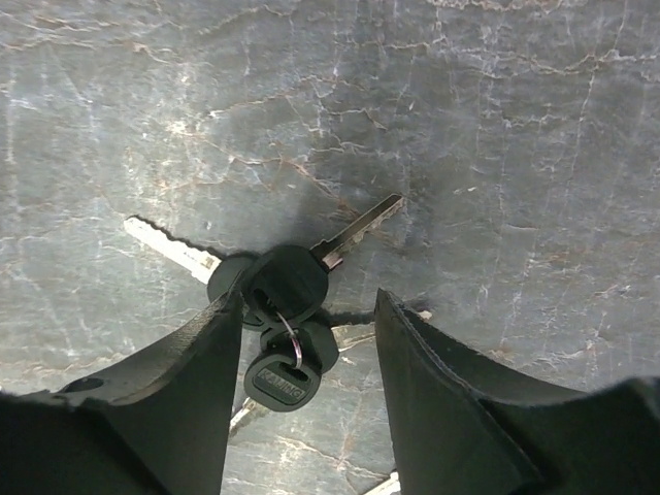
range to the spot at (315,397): 179 mm
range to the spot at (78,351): 174 mm
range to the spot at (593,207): 152 mm
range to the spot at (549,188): 150 mm
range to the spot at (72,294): 166 mm
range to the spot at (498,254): 158 mm
